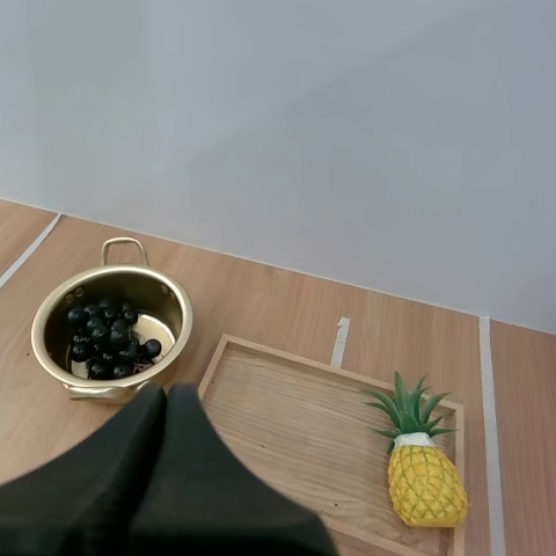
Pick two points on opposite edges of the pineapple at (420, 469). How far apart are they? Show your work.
Real span ≈ 12.5 cm
Edge pixels: (403, 382), (432, 526)
Span in pixels = √((432 - 403)² + (526 - 382)²) = 147 px
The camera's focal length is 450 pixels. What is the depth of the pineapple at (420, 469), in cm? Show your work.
Depth = focal length · real span / span in pixels = 450 · 12.5 / 147 = 38.3 cm
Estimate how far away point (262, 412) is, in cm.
46.3
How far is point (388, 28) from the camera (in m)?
0.371
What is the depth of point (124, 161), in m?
0.576
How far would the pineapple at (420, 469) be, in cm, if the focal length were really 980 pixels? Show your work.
Depth = focal length · real span / span in pixels = 980 · 12.5 / 147 = 83.3 cm
